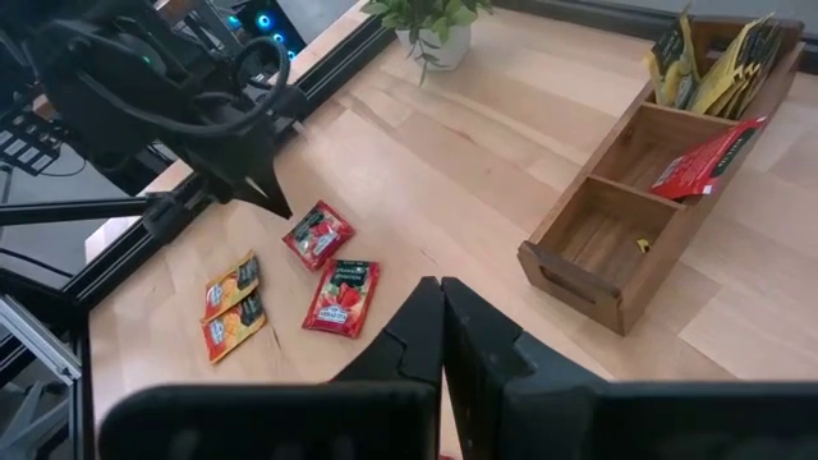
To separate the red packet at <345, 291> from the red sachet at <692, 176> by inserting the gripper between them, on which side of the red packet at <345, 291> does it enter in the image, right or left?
right
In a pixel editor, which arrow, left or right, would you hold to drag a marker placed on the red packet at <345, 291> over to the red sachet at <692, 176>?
right
